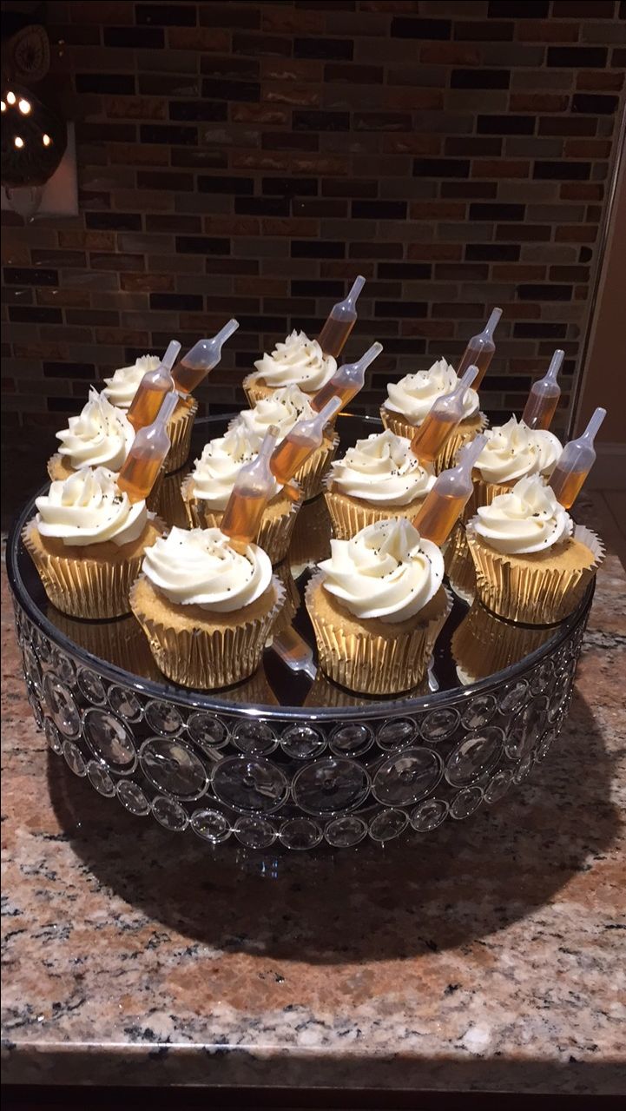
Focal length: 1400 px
How far into the scene is the crystal cake stand, counting from the camera?
A) 1.026 metres
B) 0.369 metres
C) 0.616 metres
C
Camera-to-pleated cupcake wrapper at (208, 647) range?
A) 0.679 metres
B) 2.030 metres
C) 1.174 metres
A
is point (205, 55) nearer to camera compared to the white frosting swirl at (207, 570)
A) Yes
B) No
B
Work out how far the cupcake at (378, 608) is from the camera's viewpoint.
A) 0.202 metres
B) 0.368 metres
C) 0.670 metres
C
